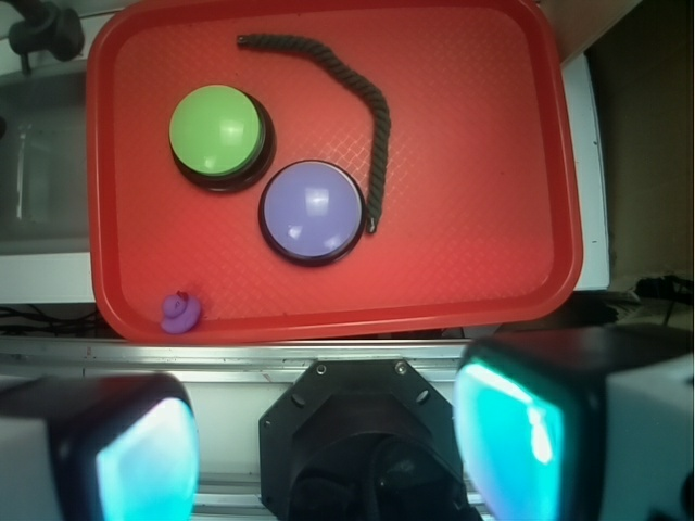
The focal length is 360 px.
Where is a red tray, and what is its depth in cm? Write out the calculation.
Pixel: (327, 319)
Edges: (88, 173), (574, 165)
Size in pixels = √((574 - 88)² + (173 - 165)²) = 486 px
Physical size ≈ 42.9 cm
Depth = focal length · physical size / size in pixels = 360 · 42.9 / 486 = 31.8 cm
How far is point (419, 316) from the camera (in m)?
0.300
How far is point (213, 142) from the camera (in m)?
0.280
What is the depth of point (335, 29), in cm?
32.2
